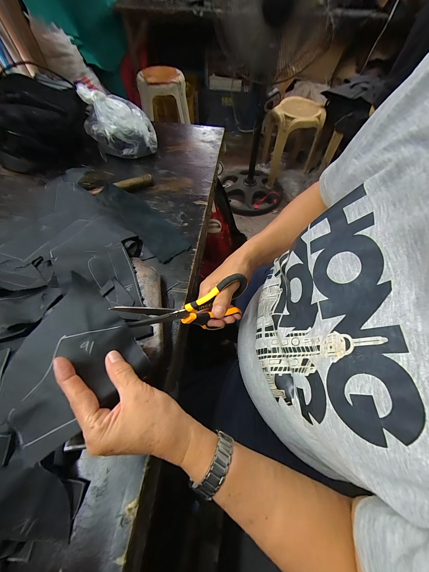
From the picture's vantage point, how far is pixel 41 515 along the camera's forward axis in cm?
21.7

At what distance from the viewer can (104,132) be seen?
50.4 centimetres

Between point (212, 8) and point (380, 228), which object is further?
point (212, 8)

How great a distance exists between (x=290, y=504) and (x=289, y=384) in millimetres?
101

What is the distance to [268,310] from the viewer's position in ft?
0.931

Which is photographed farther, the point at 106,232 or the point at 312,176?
the point at 312,176

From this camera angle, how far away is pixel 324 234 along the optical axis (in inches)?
8.47

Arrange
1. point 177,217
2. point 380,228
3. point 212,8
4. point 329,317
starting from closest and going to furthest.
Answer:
point 380,228 → point 329,317 → point 177,217 → point 212,8

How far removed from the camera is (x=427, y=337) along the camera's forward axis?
13.0 cm

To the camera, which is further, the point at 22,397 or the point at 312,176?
the point at 312,176

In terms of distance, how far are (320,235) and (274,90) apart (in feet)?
3.960

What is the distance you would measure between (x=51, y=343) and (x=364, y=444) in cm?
29.3

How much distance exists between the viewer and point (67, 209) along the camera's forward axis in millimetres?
419

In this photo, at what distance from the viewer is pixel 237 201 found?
154.1 cm

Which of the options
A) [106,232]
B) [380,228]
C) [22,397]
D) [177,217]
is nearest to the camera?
[380,228]

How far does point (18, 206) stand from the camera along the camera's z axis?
1.546 ft

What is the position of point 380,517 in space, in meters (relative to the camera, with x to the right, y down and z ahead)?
(0.124, 0.172, 0.161)

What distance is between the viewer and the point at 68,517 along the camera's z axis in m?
0.226

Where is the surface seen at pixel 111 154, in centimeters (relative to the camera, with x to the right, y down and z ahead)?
(-25.8, -32.9, 54.4)

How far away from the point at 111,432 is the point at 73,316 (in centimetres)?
12.9

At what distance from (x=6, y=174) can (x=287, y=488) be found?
817mm

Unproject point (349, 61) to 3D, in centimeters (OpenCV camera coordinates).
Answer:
(79.8, -132.0, 127.6)

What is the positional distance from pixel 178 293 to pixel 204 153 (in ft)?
1.376
